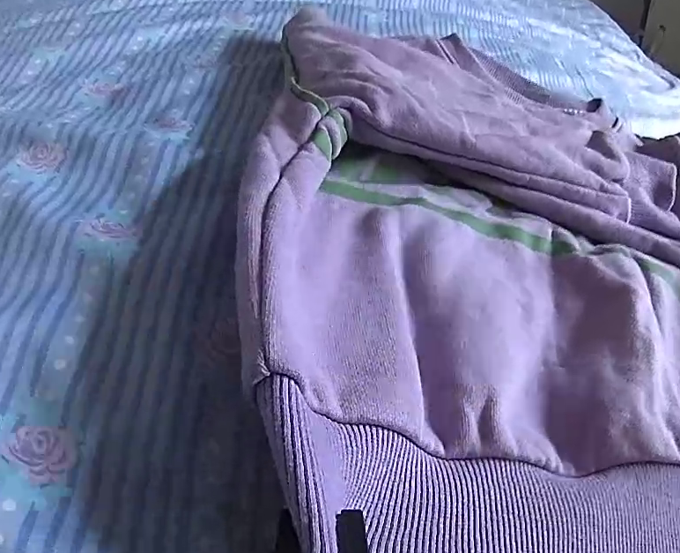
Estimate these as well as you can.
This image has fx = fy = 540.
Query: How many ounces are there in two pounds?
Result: There are 32 ounces in two pounds.
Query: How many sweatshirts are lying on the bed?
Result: There is one sweatshirt on the bed.
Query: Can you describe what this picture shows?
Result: A purple sweatshirt with green stripes lies on a bed covered with a blue striped, flowery sheet, with dark gripper tips at the bottom edge.
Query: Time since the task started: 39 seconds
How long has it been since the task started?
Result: It has been 39 seconds since the task started.
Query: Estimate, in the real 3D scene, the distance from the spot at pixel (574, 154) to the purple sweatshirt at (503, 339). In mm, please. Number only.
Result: 158
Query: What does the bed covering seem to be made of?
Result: It seems to be made of woven fabric, perhaps cotton.
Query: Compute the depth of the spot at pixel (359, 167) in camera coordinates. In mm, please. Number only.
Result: 252
